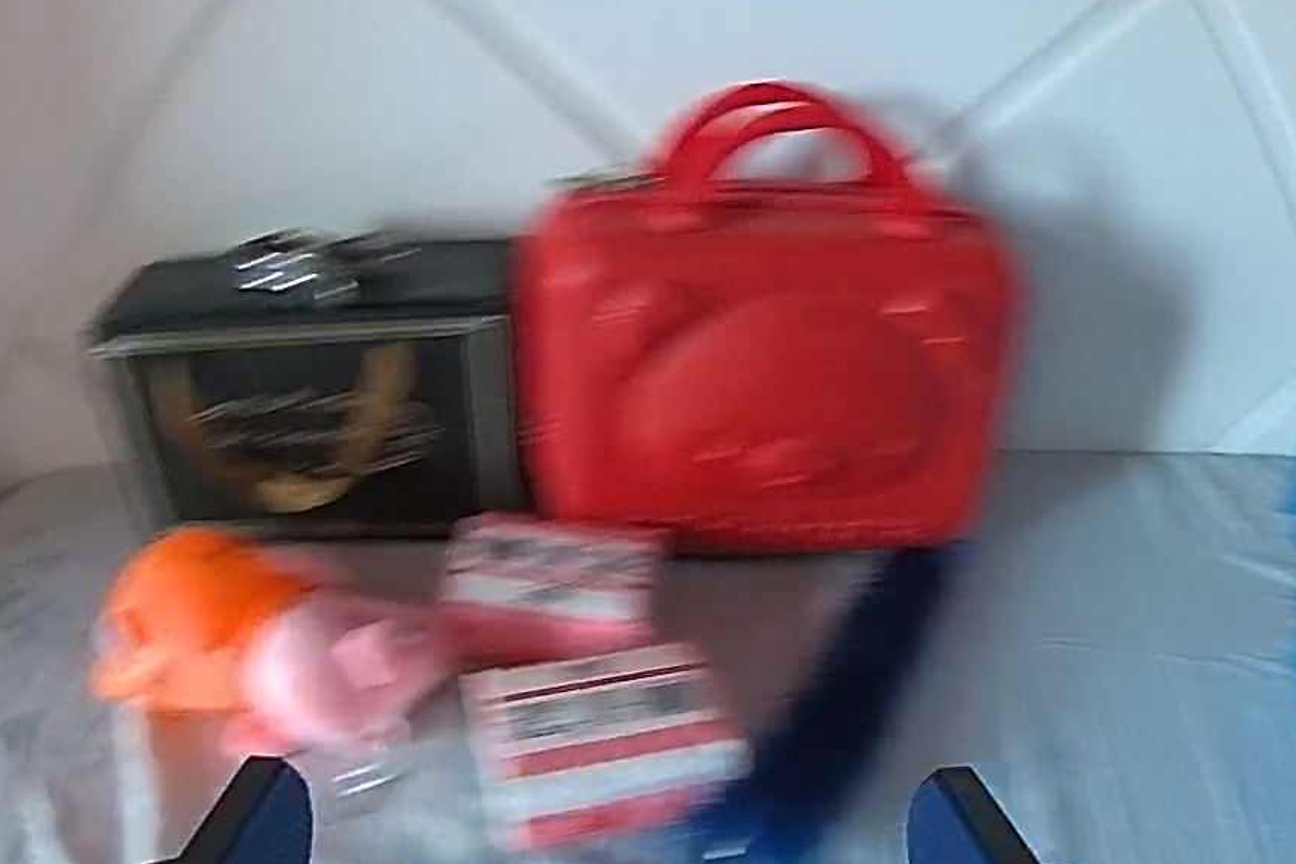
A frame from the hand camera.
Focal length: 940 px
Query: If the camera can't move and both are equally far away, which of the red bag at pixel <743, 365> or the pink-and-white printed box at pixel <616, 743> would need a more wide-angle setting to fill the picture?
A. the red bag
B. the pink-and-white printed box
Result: A
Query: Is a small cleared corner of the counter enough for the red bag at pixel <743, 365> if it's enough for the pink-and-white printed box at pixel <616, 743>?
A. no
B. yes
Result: A
